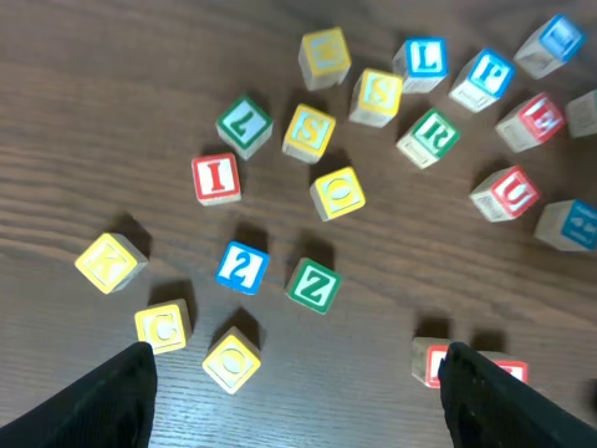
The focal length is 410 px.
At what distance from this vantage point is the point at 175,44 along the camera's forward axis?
314 mm

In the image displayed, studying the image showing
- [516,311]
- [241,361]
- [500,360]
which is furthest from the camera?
[516,311]

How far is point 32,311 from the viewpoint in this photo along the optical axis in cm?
28.9

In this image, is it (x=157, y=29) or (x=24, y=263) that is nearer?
(x=24, y=263)

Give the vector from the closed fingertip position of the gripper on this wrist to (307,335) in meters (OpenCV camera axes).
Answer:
(0.009, 0.051, 0.214)

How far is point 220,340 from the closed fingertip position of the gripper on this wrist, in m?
0.197

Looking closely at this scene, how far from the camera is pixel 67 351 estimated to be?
290 mm

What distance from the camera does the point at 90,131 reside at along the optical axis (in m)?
0.302

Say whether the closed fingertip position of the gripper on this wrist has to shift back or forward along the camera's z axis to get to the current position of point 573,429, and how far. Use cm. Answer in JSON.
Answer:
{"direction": "back", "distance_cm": 3.7}

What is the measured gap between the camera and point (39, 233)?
0.293m

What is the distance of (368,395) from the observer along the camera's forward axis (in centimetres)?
31.1

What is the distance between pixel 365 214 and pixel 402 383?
0.443 ft

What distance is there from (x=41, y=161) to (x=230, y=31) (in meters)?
0.175

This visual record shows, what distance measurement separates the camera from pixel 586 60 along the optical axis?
0.351 metres

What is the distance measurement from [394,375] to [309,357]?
0.226ft

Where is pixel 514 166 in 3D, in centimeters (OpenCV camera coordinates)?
(16.3, -4.4, 30.6)

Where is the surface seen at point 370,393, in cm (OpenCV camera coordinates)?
(5.5, 13.1, 31.1)

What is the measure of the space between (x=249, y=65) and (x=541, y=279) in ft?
0.966

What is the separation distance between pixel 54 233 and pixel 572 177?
0.418m

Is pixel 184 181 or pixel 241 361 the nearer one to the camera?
pixel 241 361

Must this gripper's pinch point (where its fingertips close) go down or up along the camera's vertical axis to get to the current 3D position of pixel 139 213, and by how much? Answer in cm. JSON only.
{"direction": "up", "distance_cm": 4.2}

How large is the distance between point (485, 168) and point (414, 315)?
13.4 cm

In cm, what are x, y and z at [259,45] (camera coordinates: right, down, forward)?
(-3.1, -14.2, 32.1)

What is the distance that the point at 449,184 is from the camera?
32.9 cm

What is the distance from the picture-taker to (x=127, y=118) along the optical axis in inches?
12.05

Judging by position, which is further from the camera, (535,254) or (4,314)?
(535,254)

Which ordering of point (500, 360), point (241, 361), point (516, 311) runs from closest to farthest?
point (241, 361) → point (500, 360) → point (516, 311)
